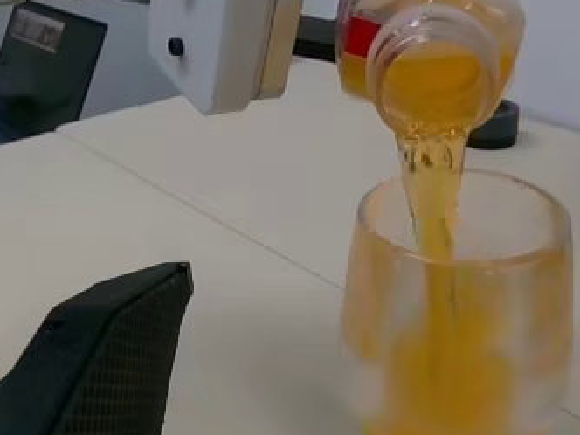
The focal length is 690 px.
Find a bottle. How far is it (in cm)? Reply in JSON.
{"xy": [428, 25], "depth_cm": 18.9}
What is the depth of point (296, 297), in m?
0.430
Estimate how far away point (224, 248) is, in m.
0.486
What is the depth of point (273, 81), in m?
0.212
